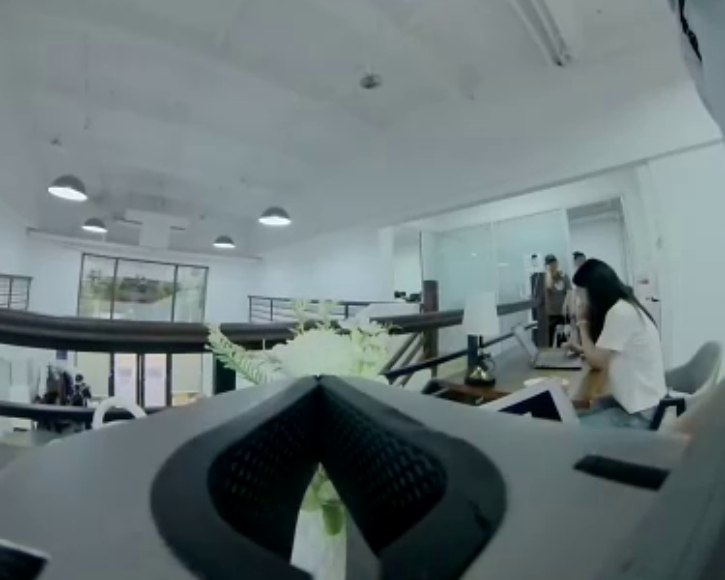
Q: Please report the distance between the lens and the spot at (76, 163).
A: 11.8 ft
Q: Seen from the camera, which is farther off, the spot at (524, 76) or the spot at (223, 138)?
A: the spot at (223, 138)
Q: How far from the camera would you say the spot at (140, 350) is?
A: 2.0 ft
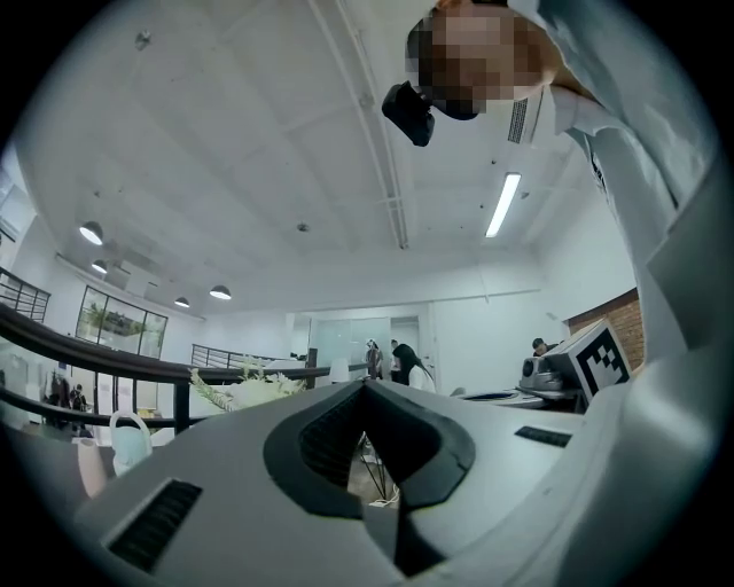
Q: Please report the distance between the lens and the flowers @ (246, 388).
A: 0.7 ft
Q: Seen from the camera, which is farther off, the spot at (223, 349) or the spot at (367, 276)?
A: the spot at (223, 349)
Q: How far from the camera would you say the spot at (426, 249) is?
A: 11.6 ft
